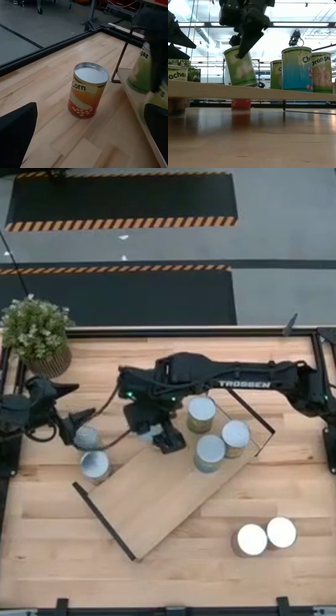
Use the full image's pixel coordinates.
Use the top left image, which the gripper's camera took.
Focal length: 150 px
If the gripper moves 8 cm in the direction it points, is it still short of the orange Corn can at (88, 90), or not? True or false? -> True.
